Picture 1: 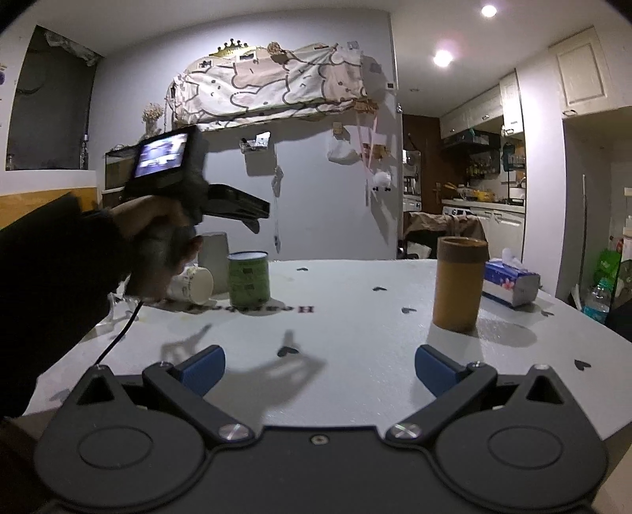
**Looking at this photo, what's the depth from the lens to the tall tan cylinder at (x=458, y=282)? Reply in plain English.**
Along the camera's viewing axis, the tall tan cylinder at (x=458, y=282) is 35.6 cm out.

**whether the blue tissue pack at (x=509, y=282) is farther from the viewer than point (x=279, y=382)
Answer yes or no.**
yes

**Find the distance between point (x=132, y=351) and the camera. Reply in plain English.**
The distance between the lens and point (x=132, y=351) is 31.6 cm.

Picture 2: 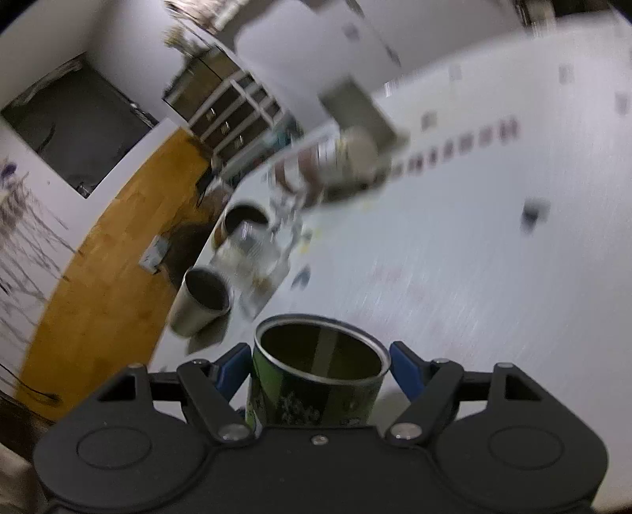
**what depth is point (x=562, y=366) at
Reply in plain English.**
Judging by eye, point (x=562, y=366) is 12.2 cm from the camera.

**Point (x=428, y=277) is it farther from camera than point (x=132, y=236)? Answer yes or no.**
no

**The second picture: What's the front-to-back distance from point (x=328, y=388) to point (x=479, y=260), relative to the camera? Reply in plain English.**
The range offset of point (x=479, y=260) beyond point (x=328, y=388) is 10.5 cm.

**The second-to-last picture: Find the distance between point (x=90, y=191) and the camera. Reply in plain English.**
From where the picture was taken, point (x=90, y=191) is about 125.5 cm away.

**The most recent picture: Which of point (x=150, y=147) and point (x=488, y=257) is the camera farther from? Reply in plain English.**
Of point (x=150, y=147) and point (x=488, y=257), the more distant from the viewpoint is point (x=150, y=147).

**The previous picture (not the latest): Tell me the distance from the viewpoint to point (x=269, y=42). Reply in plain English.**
Looking through the camera, point (x=269, y=42) is about 113.5 cm away.

